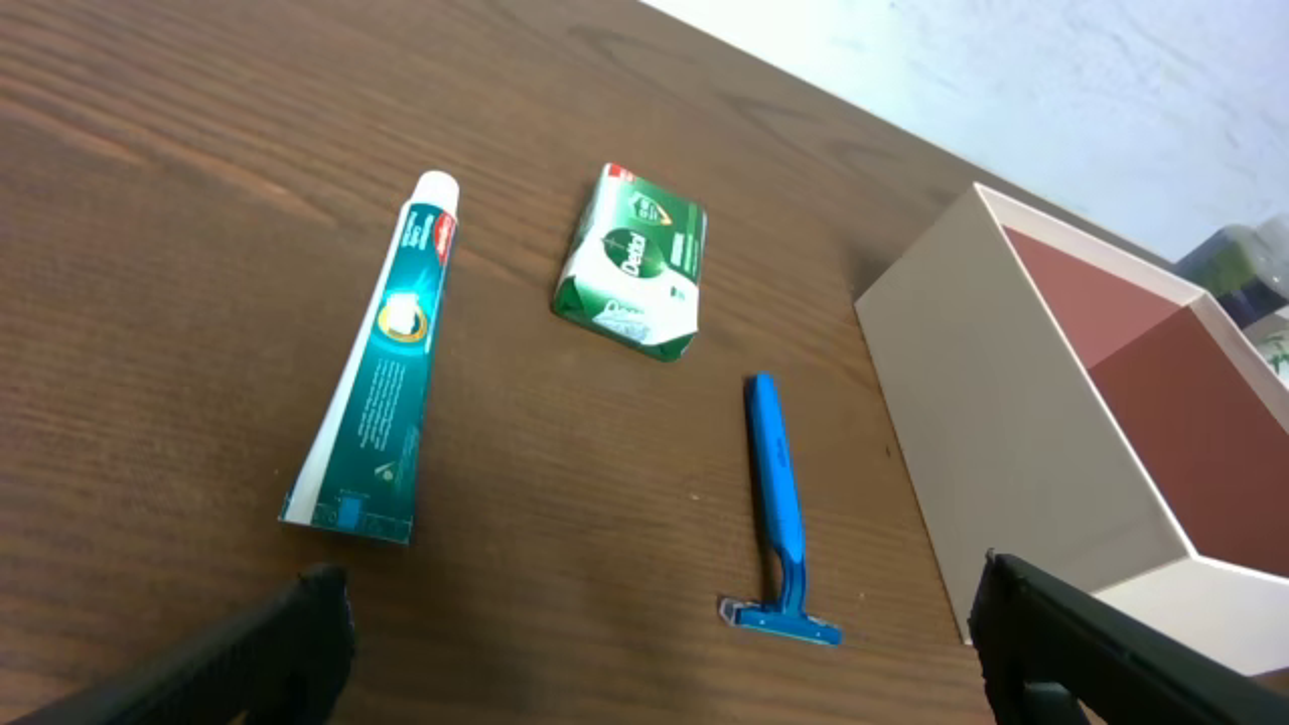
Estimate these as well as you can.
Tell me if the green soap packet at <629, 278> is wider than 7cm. No.
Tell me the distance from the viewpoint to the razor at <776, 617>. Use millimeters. It's roughly 216mm from the lens.
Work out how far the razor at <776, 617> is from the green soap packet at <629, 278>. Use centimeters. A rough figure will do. The distance is about 13cm.
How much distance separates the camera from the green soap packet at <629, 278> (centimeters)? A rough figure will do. Around 26cm.
